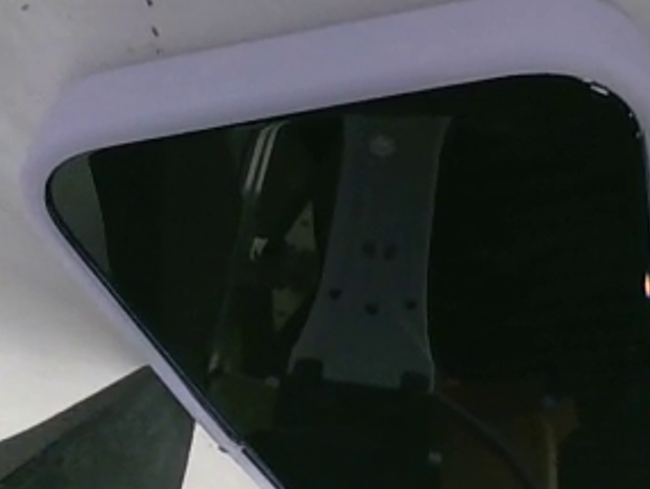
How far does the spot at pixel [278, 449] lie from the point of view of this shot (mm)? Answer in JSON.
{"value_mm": 144}
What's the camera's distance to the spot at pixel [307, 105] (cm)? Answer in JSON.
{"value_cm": 9.2}
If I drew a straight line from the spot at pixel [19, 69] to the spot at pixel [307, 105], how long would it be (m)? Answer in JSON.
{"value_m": 0.040}
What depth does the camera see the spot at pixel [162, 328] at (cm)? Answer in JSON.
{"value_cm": 12.2}
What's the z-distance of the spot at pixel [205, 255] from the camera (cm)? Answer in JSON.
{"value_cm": 11.0}
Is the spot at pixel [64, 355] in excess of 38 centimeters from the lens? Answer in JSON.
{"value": false}
